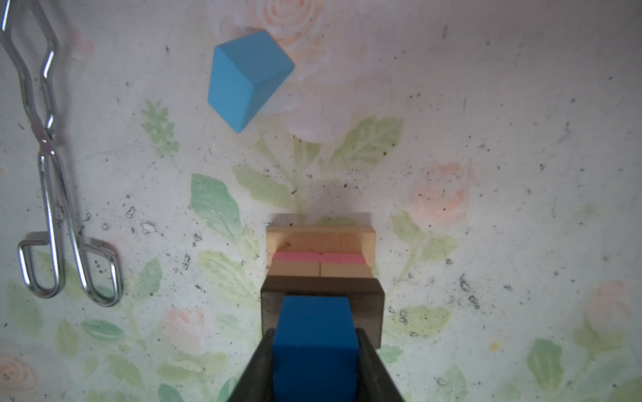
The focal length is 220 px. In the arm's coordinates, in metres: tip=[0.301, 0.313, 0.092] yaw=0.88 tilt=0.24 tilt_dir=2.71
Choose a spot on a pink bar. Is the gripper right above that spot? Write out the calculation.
Pink bar: pixel (282, 256)
Where the gripper would land: (312, 342)
Gap right in the picture ≈ -0.022 m
Gap up in the picture ≈ 0.011 m
Picture right, in the arm's axes = (cos(yaw), sin(yaw)) = (cos(0.88), sin(0.88)) = (0.637, 0.771)
Picture up, in the arm's axes = (-sin(yaw), cos(yaw)) = (-0.771, 0.637)
Move = gap right × picture right + gap up × picture up = -0.022 × (0.637, 0.771) + 0.011 × (-0.771, 0.637) = (-0.022, -0.010) m
New position = tip + move = (0.301, 0.313) + (-0.022, -0.010) = (0.279, 0.303) m
Length of the move = √((-0.022)² + (-0.010)²) = 0.024 m
Lined up (within 0.02 m)? 0.024 ≥ 0.02, so no
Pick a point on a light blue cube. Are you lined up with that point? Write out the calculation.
Light blue cube: pixel (252, 64)
Where the gripper would land: (312, 342)
Gap right in the picture ≈ -0.037 m
Gap up in the picture ≈ 0.116 m
Picture right, in the arm's axes = (cos(yaw), sin(yaw)) = (cos(0.88), sin(0.88)) = (0.637, 0.771)
Picture up, in the arm's axes = (-sin(yaw), cos(yaw)) = (-0.771, 0.637)
Move = gap right × picture right + gap up × picture up = -0.037 × (0.637, 0.771) + 0.116 × (-0.771, 0.637) = (-0.113, 0.045) m
New position = tip + move = (0.301, 0.313) + (-0.113, 0.045) = (0.188, 0.358) m
Length of the move = √((-0.113)² + 0.045²) = 0.122 m
Lined up (within 0.02 m)? 0.122 ≥ 0.02, so no
